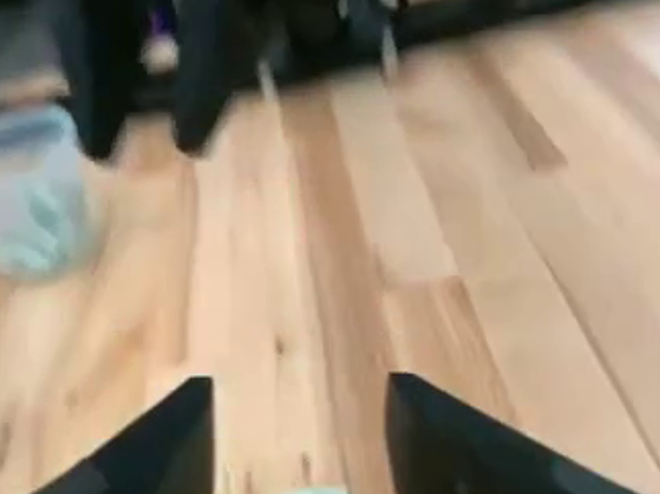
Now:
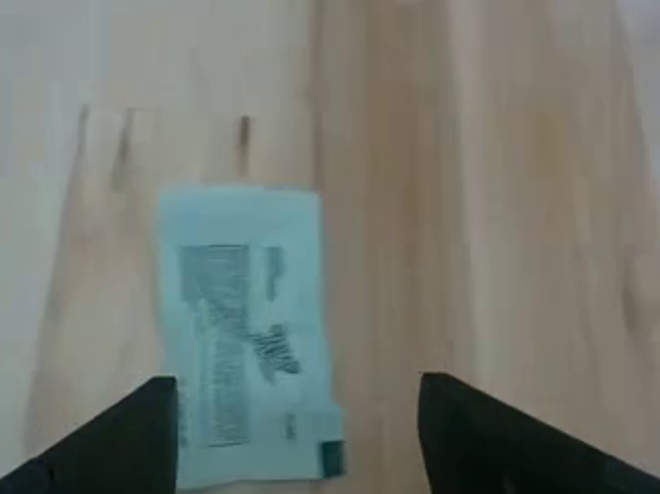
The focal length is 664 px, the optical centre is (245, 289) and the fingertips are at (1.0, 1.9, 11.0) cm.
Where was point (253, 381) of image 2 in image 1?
out of view
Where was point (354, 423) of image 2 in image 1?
out of view
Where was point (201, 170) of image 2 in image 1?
[287, 483]
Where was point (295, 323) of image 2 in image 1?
out of view
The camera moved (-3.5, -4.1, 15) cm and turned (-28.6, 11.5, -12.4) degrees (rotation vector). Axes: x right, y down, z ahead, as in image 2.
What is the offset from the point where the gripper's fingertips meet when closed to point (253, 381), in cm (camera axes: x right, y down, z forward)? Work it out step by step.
Match in image 1: out of view, so can't triangulate
Depth by eye ≈ 13.0 cm
Right of the camera = (x − centre x) × depth / focal length = (253 − 245) × 13.0 / 664 = 0.2 cm
Down from the camera = (y − centre y) × depth / focal length = (381 − 289) × 13.0 / 664 = 1.8 cm
From the fingertips = (right, down, depth) − fingertips = (0.2, 1.8, 13.0) − (1.0, 1.9, 11.0) = (-0.8, -0.1, 2.0) cm
Between the fingers? no
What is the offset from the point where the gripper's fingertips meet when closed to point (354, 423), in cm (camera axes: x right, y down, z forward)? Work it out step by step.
Match in image 1: out of view, so can't triangulate
Depth by eye ≈ 12.7 cm
Right of the camera = (x − centre x) × depth / focal length = (354 − 245) × 12.7 / 664 = 2.1 cm
Down from the camera = (y − centre y) × depth / focal length = (423 − 289) × 12.7 / 664 = 2.6 cm
From the fingertips = (right, down, depth) − fingertips = (2.1, 2.6, 12.7) − (1.0, 1.9, 11.0) = (1.1, 0.7, 1.7) cm
Between the fingers? maybe
